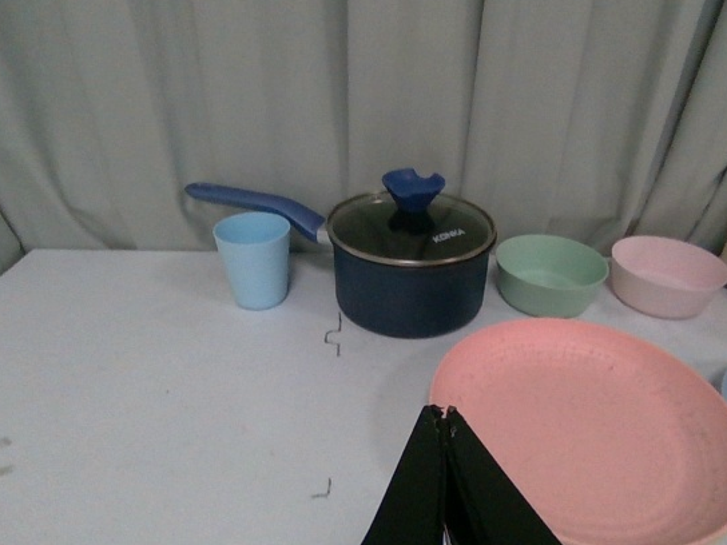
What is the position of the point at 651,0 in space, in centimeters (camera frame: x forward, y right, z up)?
(50.0, 27.0, 25.5)

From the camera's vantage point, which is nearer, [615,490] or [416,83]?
[615,490]

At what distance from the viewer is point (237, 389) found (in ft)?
1.519

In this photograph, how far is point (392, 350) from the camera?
0.508m

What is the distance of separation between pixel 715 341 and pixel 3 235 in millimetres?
794

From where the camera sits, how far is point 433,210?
544mm

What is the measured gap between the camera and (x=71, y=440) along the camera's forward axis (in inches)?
16.38

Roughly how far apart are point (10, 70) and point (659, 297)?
27.25 inches

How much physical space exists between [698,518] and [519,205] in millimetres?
374

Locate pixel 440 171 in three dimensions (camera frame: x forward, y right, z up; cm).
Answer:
(59.4, 8.5, 11.1)

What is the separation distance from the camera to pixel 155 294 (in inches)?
23.21

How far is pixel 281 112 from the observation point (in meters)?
0.558

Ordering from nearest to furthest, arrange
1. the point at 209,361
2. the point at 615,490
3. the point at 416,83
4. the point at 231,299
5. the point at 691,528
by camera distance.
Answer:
the point at 691,528 < the point at 615,490 < the point at 209,361 < the point at 416,83 < the point at 231,299

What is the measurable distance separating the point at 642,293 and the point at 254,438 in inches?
16.49

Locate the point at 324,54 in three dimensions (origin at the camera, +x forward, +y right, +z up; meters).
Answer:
(0.528, -0.038, 0.212)

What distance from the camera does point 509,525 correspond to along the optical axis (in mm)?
67

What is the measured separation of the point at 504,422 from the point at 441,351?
0.361ft

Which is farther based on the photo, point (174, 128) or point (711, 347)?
point (174, 128)

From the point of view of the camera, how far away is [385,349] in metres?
0.510

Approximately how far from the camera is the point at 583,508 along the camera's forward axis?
13.57 inches

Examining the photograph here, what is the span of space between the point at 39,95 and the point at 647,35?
0.611 m

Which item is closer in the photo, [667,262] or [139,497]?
[139,497]

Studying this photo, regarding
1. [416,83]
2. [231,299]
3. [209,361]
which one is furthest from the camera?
[231,299]
